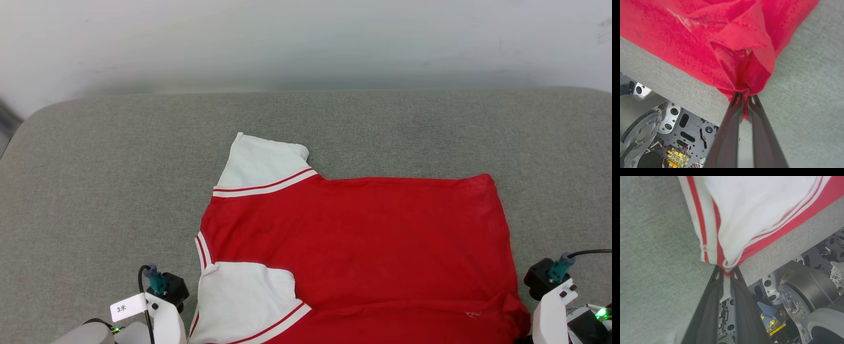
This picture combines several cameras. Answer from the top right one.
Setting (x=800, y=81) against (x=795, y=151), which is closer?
(x=800, y=81)

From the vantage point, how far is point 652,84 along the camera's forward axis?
0.481ft

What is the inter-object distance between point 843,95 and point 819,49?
0.049 metres

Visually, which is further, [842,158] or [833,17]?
[842,158]

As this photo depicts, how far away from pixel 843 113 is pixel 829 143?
3.7 cm

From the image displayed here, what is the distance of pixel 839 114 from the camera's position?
3.80 inches

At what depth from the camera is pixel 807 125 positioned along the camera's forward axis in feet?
0.353

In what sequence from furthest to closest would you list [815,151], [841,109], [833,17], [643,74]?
[643,74]
[815,151]
[841,109]
[833,17]

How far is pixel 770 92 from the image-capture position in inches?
4.15

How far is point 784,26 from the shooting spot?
0.262 ft

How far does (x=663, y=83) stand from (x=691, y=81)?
38 mm

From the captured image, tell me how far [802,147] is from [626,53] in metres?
0.224

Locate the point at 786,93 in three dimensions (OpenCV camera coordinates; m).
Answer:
(0.050, 0.008, 0.102)

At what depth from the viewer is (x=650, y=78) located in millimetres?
143

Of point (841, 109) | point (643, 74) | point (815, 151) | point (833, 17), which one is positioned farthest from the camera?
point (643, 74)

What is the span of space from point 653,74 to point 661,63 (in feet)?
0.064

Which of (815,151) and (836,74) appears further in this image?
(815,151)

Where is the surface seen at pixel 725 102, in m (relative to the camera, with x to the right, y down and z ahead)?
(-0.007, 0.021, 0.131)

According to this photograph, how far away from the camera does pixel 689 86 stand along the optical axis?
133 millimetres

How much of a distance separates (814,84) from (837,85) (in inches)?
0.76

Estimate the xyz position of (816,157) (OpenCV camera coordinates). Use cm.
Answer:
(9.4, 8.3, 11.7)

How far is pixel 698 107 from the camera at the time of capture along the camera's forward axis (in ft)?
0.467

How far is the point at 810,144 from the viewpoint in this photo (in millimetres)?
114
